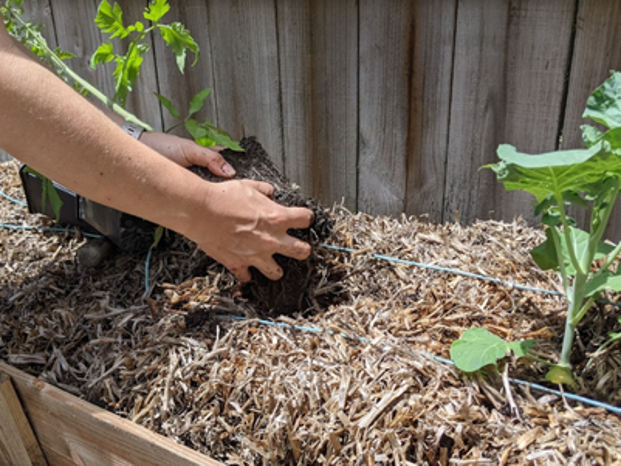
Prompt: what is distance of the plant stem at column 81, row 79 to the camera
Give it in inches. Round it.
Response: 42

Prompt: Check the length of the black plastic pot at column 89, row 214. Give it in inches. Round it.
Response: 8

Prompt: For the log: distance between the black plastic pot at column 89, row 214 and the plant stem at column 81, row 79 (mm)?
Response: 192

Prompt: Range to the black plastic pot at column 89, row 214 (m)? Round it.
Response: 1.08

